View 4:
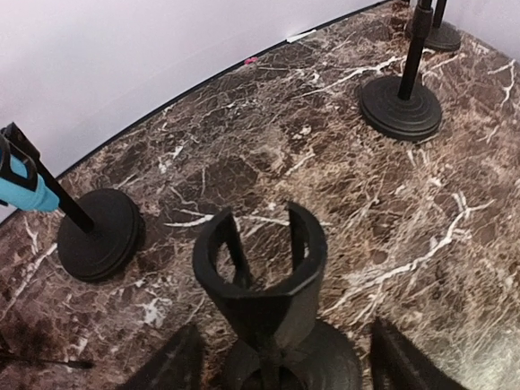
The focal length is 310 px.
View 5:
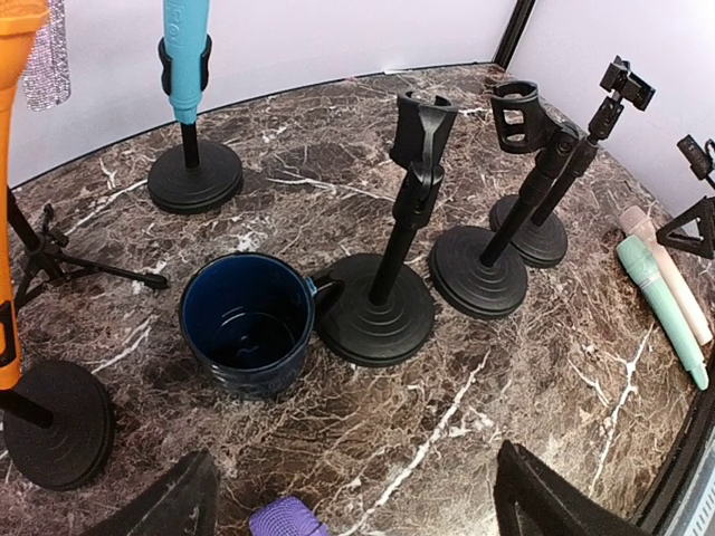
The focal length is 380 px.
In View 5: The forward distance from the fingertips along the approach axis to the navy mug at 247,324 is 19.6 cm.
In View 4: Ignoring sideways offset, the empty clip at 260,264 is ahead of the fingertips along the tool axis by 15.7 cm.
